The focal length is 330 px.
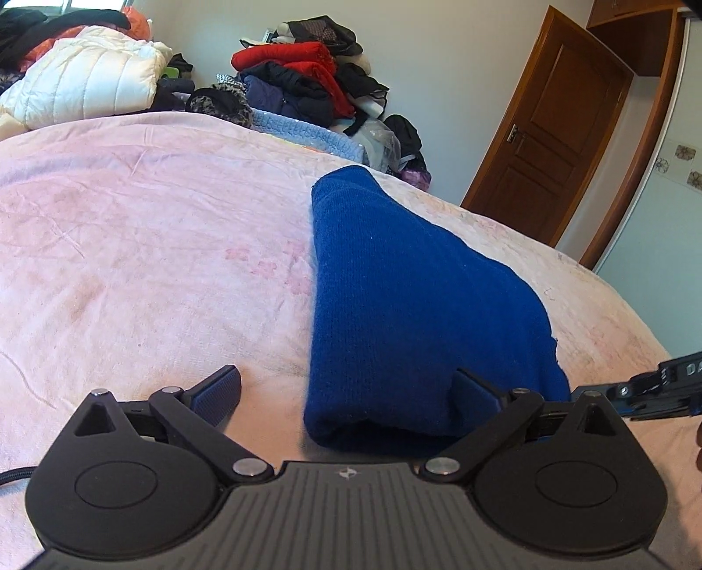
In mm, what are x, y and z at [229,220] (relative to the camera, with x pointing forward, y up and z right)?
(225, 54, -86)

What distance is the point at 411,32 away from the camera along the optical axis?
1.592 m

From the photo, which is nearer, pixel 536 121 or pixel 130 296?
pixel 130 296

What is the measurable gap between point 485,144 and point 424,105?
19.42 inches

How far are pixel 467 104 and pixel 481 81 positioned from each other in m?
0.202

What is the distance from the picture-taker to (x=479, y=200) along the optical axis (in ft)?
6.974

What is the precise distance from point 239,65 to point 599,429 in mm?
1912

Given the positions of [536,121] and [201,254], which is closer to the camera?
[201,254]

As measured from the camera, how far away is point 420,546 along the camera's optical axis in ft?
0.131

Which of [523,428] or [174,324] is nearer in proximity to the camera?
[523,428]

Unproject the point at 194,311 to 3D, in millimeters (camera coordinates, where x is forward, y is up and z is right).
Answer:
(143, -7, -72)

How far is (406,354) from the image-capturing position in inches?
5.27

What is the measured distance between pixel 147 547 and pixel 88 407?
0.192ft

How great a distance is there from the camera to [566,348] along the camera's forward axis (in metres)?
0.296

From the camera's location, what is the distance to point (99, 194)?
200 millimetres

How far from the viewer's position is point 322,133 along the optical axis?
758 millimetres

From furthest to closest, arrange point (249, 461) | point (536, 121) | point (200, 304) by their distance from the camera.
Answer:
point (536, 121)
point (200, 304)
point (249, 461)

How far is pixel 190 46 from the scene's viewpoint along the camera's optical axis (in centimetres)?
169.0

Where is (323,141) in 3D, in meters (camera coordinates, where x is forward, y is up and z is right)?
(0.753, 0.378, -0.063)

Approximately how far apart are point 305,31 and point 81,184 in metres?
1.700

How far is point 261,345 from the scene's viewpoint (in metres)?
0.144

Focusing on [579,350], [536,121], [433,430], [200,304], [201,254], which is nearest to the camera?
[433,430]

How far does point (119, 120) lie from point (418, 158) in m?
1.753
